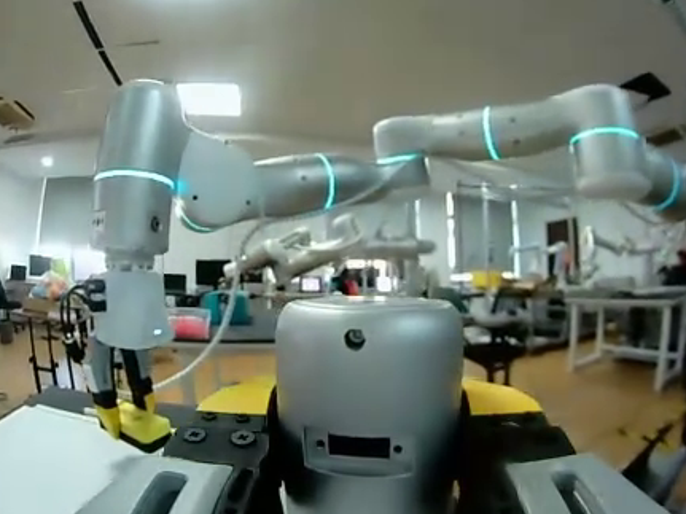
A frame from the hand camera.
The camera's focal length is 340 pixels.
How far is the spot at pixel [237, 309] from me, looking through this camera?
A) 0.97 m B) 0.55 m C) 3.06 m D) 1.73 m
Answer: D
The spot at pixel [222, 296]: less than 2 m from camera?
A) Yes B) No
Answer: A
Check: the spot at pixel [187, 201] nearer than 0.5 m to camera?
A) No B) Yes
Answer: B
Which is closest to the camera between the spot at pixel [144, 70] and the spot at pixel [452, 233]?
A) the spot at pixel [144, 70] B) the spot at pixel [452, 233]
Answer: A
